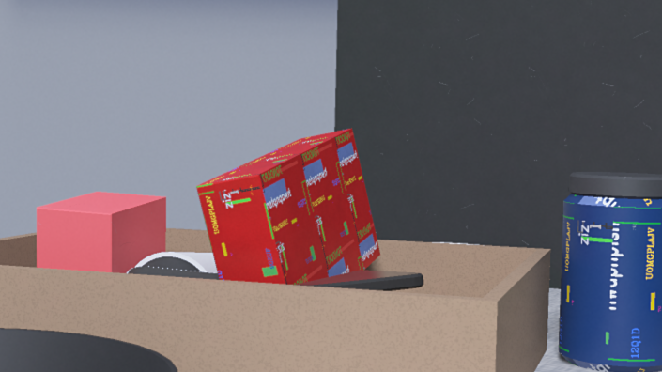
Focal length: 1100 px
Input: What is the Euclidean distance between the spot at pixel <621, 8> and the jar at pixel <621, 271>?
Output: 46.7cm.
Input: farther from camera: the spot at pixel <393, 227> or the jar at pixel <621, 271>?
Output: The spot at pixel <393, 227>.
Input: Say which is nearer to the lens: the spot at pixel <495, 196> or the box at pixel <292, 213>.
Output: The box at pixel <292, 213>.
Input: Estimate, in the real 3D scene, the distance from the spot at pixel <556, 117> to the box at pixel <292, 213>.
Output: 57.7cm.
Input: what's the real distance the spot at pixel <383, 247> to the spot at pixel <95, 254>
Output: 22.1cm.
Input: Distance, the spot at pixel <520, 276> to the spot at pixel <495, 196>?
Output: 54.6cm.
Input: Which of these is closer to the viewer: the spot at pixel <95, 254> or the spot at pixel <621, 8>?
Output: The spot at pixel <95, 254>.
